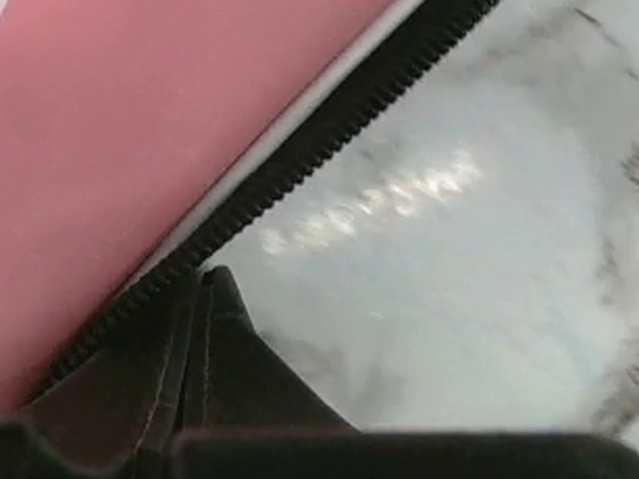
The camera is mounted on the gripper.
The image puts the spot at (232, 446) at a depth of 3.6 centimeters.
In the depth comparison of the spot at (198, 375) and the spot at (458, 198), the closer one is the spot at (198, 375).
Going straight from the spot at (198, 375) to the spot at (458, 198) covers 8.5 centimeters.
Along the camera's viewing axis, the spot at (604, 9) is 16.7 centimeters out.
